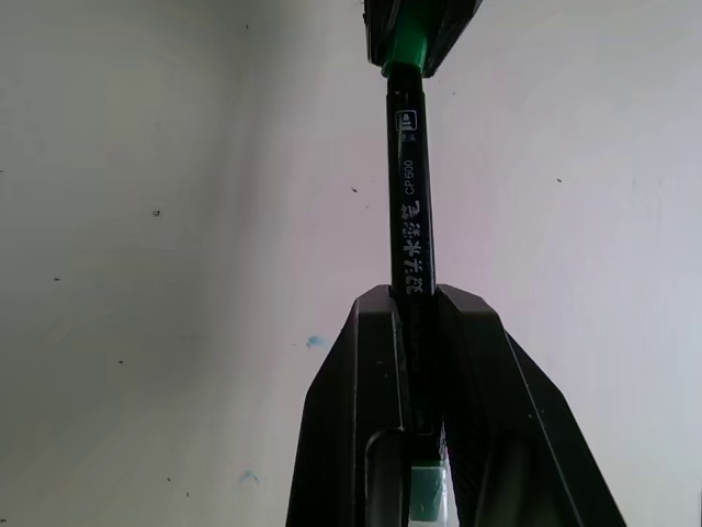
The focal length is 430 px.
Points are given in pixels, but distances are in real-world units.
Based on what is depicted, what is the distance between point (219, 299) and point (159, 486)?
48 mm

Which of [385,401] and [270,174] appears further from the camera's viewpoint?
[270,174]

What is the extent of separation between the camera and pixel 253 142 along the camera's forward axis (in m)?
0.127

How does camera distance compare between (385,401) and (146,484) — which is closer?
(385,401)

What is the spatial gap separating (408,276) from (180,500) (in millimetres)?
80

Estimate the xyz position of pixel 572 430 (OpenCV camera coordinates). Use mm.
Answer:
(32, 24, 60)

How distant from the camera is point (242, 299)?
0.120 m

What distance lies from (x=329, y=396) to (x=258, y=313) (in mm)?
61

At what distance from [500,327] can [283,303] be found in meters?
0.067

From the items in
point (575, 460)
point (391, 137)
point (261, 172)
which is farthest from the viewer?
point (261, 172)

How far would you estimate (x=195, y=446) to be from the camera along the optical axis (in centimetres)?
11.0

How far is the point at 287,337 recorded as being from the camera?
0.403ft

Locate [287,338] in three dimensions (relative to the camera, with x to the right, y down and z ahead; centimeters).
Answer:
(-1.6, 2.1, 12.3)

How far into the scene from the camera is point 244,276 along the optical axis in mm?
121

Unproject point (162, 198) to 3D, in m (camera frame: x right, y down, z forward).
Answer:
(-0.049, -0.017, 0.116)

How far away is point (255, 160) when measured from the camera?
12.6cm

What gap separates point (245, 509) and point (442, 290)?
0.259ft

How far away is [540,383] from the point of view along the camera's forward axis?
0.065 meters

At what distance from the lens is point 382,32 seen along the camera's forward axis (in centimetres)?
10.0

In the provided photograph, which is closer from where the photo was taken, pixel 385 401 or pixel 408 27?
pixel 385 401

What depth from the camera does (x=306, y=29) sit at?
0.135 meters

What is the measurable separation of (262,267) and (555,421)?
0.085 meters

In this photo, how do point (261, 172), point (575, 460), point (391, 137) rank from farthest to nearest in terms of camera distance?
1. point (261, 172)
2. point (391, 137)
3. point (575, 460)
